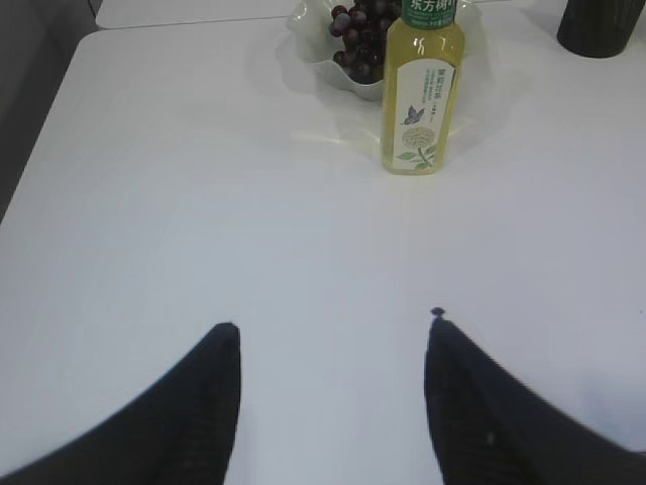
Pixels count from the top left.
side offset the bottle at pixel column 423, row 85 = 8 centimeters right
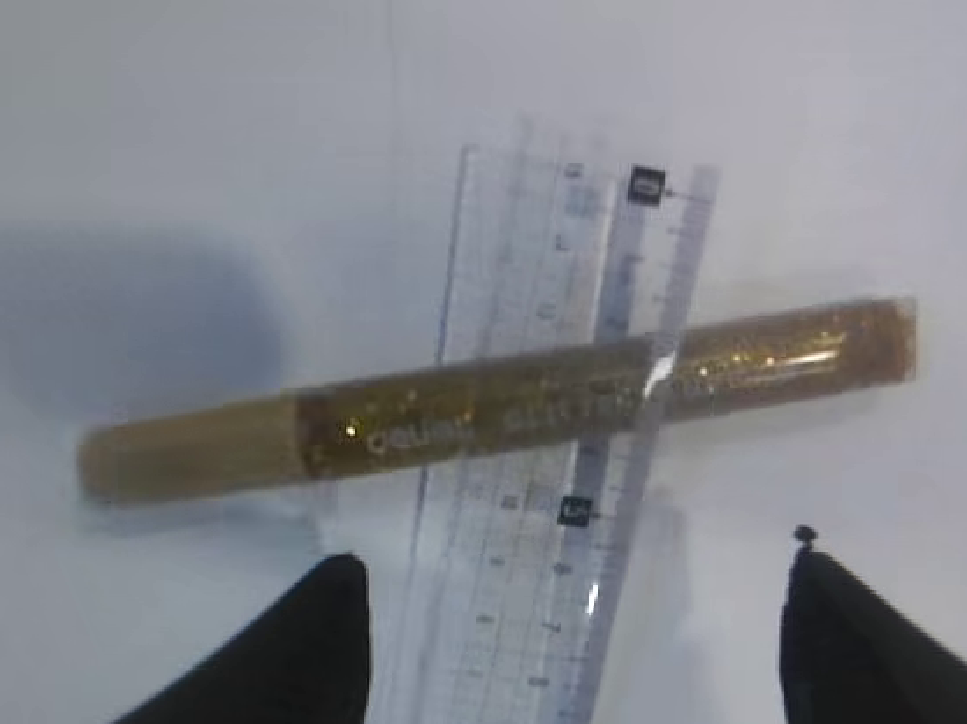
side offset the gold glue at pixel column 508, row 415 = 1 centimeter left
